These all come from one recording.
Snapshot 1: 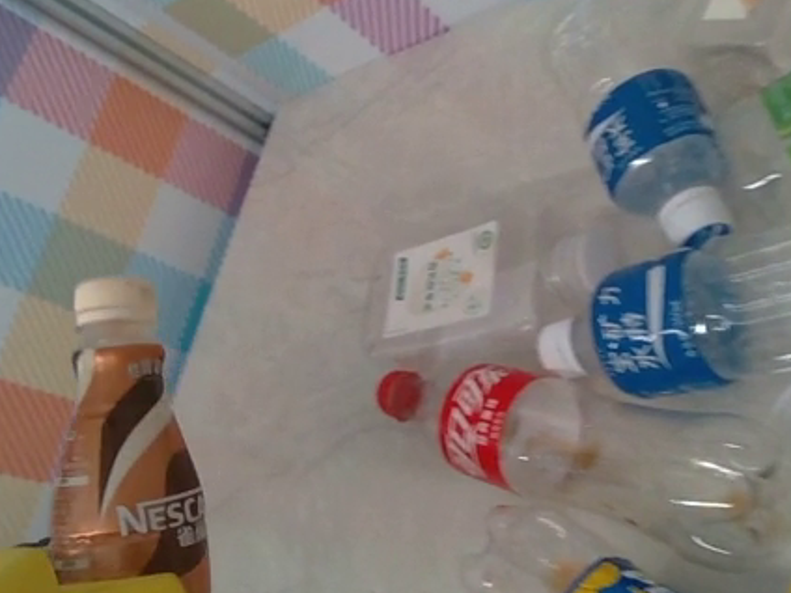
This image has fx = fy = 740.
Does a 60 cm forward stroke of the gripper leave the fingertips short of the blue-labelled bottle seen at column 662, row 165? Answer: No
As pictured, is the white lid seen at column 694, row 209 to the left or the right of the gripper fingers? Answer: Right
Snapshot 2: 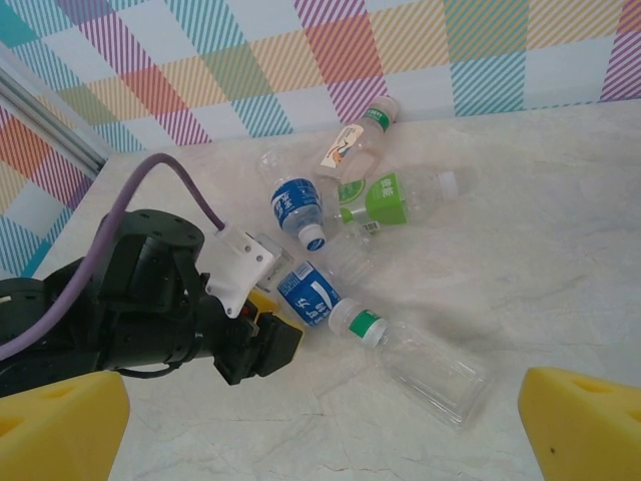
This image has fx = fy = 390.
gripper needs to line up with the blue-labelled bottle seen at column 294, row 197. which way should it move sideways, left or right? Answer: Left
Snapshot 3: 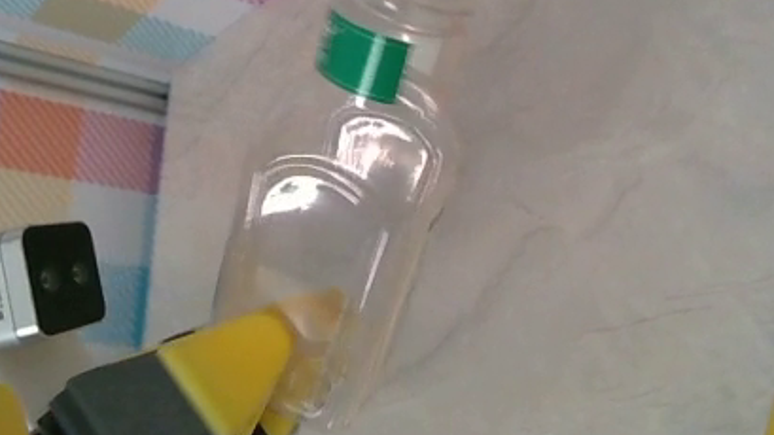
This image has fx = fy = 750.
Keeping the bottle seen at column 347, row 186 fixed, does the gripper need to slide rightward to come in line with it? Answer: No
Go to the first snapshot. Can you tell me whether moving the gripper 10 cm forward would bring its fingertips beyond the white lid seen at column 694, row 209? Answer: No
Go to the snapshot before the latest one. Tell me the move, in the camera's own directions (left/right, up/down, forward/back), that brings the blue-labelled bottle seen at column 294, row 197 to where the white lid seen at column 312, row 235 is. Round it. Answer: 2 cm right; 5 cm down; 1 cm back
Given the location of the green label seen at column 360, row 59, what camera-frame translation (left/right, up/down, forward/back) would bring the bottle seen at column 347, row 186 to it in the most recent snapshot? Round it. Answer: 0 cm right; 4 cm up; 3 cm back
